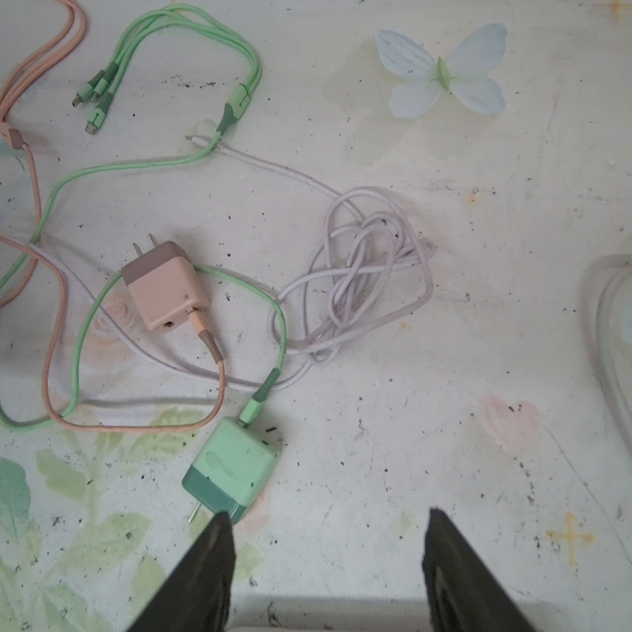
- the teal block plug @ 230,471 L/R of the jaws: Left.
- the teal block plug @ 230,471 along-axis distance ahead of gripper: 0.095 m.
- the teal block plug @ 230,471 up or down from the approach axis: Down.
